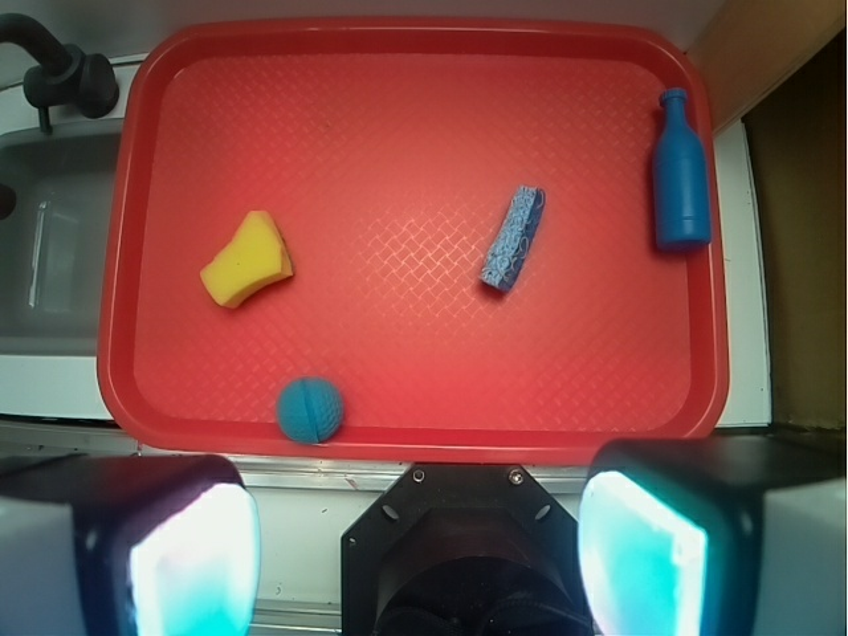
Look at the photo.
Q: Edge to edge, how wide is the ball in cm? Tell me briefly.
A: roughly 3.9 cm
